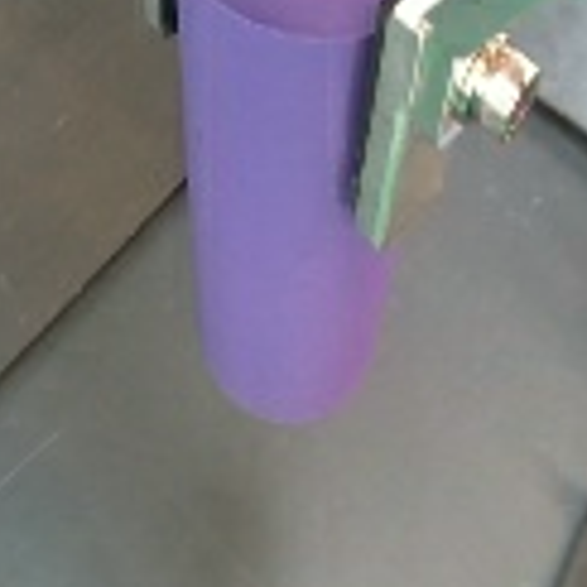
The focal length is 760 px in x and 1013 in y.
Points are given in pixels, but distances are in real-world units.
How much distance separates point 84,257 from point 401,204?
0.212 m

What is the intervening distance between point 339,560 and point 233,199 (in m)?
0.174

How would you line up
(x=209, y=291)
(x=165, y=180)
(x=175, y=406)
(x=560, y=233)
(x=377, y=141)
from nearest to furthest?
(x=377, y=141) < (x=209, y=291) < (x=175, y=406) < (x=165, y=180) < (x=560, y=233)

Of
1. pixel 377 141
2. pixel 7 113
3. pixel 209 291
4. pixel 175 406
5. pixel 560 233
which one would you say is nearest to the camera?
pixel 377 141

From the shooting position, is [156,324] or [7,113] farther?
[156,324]

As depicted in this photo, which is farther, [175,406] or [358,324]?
[175,406]

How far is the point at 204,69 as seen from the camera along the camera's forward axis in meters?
0.139

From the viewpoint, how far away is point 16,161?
297 mm

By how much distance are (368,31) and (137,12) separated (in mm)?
229

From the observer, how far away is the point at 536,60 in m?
0.416

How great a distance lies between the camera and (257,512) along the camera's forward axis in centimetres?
30.2

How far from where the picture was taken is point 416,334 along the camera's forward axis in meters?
0.348

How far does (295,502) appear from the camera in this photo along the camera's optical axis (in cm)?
30.7

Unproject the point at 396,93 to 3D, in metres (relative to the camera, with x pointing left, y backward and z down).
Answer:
(-0.016, -0.120, -0.024)

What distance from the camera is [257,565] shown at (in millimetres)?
294

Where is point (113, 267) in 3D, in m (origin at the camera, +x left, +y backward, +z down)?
(0.082, -0.337, -0.009)

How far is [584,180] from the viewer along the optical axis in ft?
1.325

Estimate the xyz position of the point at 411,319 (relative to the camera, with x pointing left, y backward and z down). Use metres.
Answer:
(-0.053, -0.350, 0.009)

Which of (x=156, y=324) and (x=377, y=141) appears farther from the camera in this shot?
(x=156, y=324)

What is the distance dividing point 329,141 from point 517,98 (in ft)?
0.119

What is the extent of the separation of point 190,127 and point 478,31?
6.8cm

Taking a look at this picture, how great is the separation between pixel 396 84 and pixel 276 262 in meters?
0.051

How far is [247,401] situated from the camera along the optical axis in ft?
0.681
